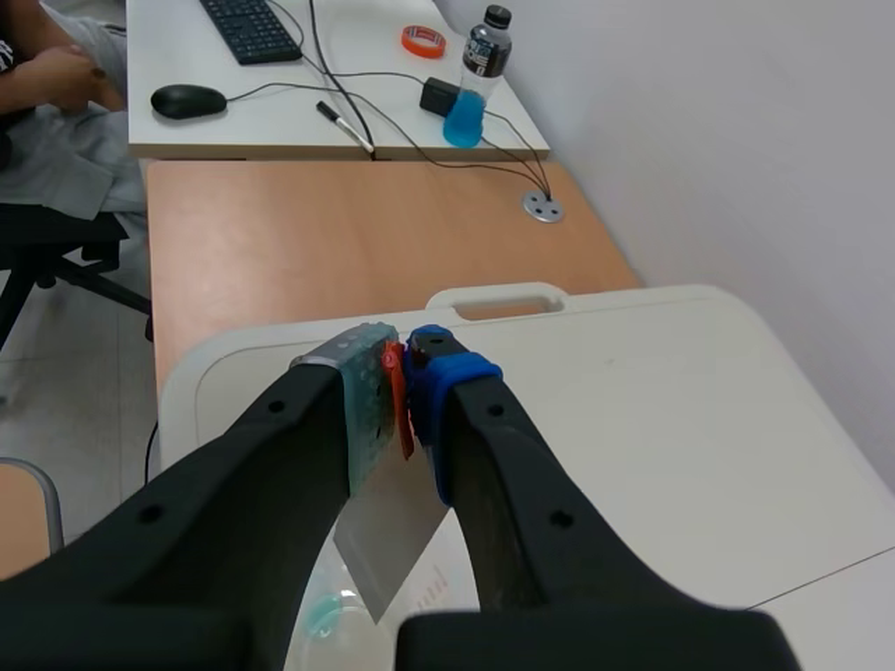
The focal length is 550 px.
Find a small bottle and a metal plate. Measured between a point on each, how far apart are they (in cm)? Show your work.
Small bottle: pixel (490, 45), depth ≈ 79.3 cm
Metal plate: pixel (546, 210), depth ≈ 89.6 cm
Offset across the image ≈ 24.0 cm
Depth offset = 89.6 - 79.3 = 10.3 cm
Distance = √(offset across the image² + depth offset²) = √(24.0² + 10.3²) = 26.1 cm
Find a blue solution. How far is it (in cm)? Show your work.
Location: (464, 129)
Edges: (455, 144), (480, 95)
Span in the image = √((480 - 455)² + (144 - 95)²) = 55 px
Physical span ≈ 8.6 cm
Distance = focal length × physical span / span in the image = 550 × 8.6 / 55 = 86.0 cm
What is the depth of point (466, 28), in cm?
118.7
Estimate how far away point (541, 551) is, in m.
0.061
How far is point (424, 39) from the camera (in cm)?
107.7
